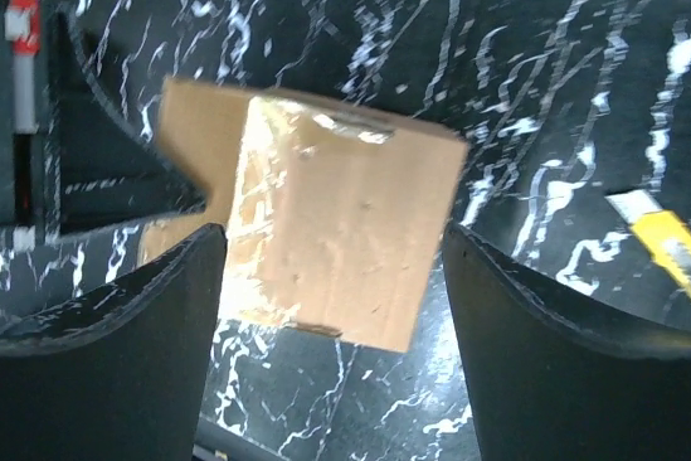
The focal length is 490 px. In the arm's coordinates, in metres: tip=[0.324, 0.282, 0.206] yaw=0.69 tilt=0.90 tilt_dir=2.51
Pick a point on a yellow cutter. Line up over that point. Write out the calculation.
Yellow cutter: pixel (674, 247)
Spot straight below the gripper: (393, 214)
Error right in the picture ≈ 0.147 m
Error up in the picture ≈ -0.024 m
Picture right, in the arm's axes = (cos(yaw), sin(yaw)) = (cos(0.69), sin(0.69)) = (0.771, 0.637)
Picture up, in the arm's axes = (-sin(yaw), cos(yaw)) = (-0.637, 0.771)
Move = error right × picture right + error up × picture up = 0.147 × (0.771, 0.637) + (-0.024) × (-0.637, 0.771) = (0.129, 0.075) m
Goal = tip + move = (0.324, 0.282) + (0.129, 0.075) = (0.453, 0.357) m
Distance to move = √(0.129² + 0.075²) = 0.149 m
Lined up to begin with (within 0.02 m)? 0.149 ≥ 0.02, so no
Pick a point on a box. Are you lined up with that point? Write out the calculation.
Box: pixel (332, 193)
Spot straight below the gripper: (393, 214)
Error right in the picture ≈ -0.027 m
Error up in the picture ≈ 0.010 m
Picture right, in the arm's axes = (cos(yaw), sin(yaw)) = (cos(0.69), sin(0.69)) = (0.771, 0.637)
Picture up, in the arm's axes = (-sin(yaw), cos(yaw)) = (-0.637, 0.771)
Move = error right × picture right + error up × picture up = -0.027 × (0.771, 0.637) + 0.010 × (-0.637, 0.771) = (-0.027, -0.009) m
Goal = tip + move = (0.324, 0.282) + (-0.027, -0.009) = (0.297, 0.273) m
Distance to move = √((-0.027)² + (-0.009)²) = 0.028 m
Lined up (within 0.02 m)? 0.028 ≥ 0.02, so no
